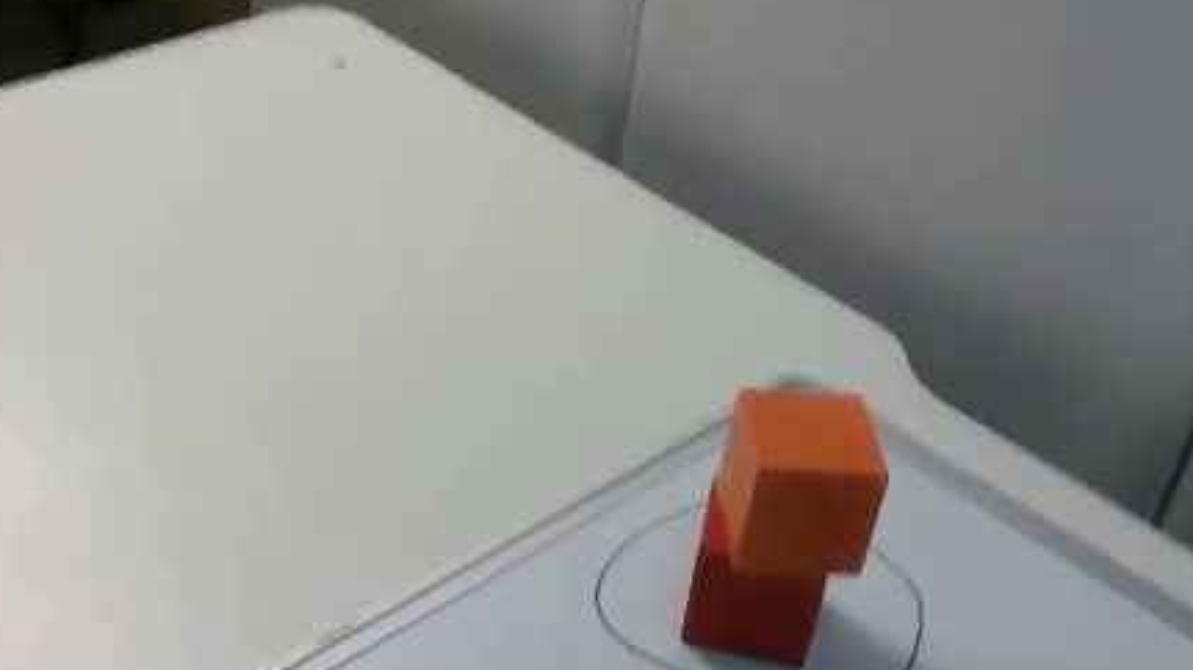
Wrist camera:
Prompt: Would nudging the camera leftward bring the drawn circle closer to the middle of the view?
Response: No.

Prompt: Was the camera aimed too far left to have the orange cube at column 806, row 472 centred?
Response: Yes.

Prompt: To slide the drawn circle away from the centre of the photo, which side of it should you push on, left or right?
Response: Left.

